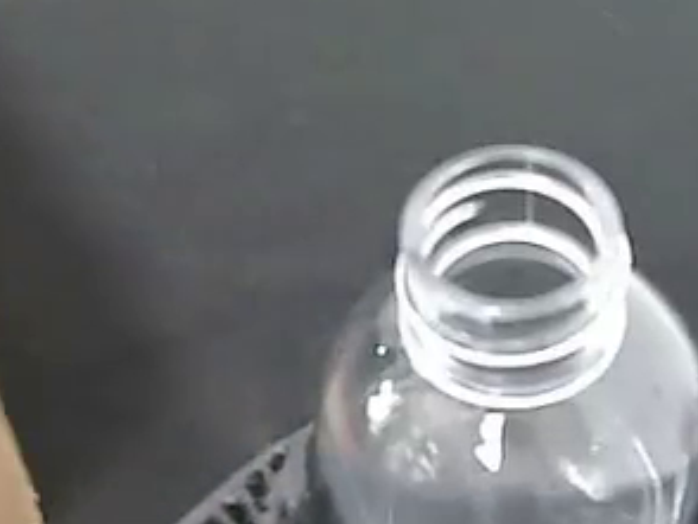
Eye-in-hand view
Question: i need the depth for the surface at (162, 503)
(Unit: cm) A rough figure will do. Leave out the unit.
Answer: 20

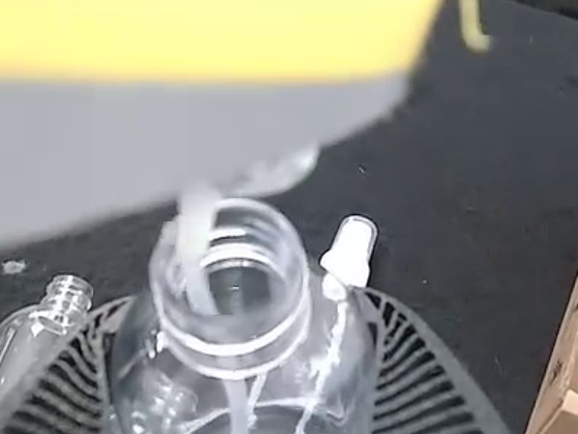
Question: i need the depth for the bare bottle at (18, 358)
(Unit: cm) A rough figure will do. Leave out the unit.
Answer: 24

